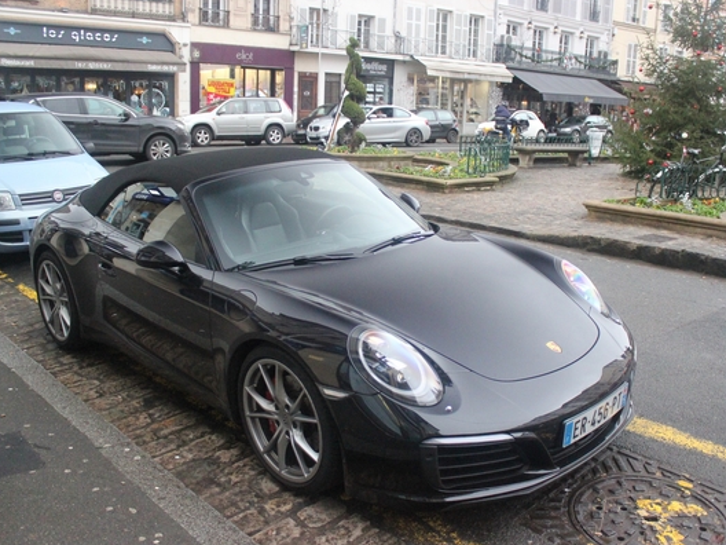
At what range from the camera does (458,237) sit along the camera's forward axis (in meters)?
4.48

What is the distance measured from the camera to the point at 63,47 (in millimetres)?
29938

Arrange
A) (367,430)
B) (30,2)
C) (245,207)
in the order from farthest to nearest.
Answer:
(30,2), (245,207), (367,430)

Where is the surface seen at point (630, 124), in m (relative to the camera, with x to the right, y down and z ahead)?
(4.58, -2.53, 13.28)

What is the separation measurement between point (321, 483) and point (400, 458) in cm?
47

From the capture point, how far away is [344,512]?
3258 millimetres

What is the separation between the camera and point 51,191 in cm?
775

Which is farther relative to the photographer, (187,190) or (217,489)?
(187,190)

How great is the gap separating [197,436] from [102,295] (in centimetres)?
120

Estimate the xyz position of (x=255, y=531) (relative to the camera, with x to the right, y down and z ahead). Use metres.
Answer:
(-0.43, 1.04, 3.13)

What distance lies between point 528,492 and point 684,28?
54.1 ft

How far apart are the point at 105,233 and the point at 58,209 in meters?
0.93

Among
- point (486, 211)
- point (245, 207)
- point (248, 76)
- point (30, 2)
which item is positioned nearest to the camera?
point (245, 207)

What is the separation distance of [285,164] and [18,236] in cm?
419

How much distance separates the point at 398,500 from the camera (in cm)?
296

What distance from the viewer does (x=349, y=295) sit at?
11.4 ft

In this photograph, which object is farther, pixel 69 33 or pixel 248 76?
pixel 248 76

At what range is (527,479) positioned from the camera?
9.73 feet

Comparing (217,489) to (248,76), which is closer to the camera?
(217,489)

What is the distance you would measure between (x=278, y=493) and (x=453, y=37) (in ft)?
136

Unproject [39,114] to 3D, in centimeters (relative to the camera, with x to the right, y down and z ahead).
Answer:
(-377, -183, 906)

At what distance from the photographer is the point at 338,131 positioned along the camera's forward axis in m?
23.1

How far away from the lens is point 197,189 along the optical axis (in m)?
4.17
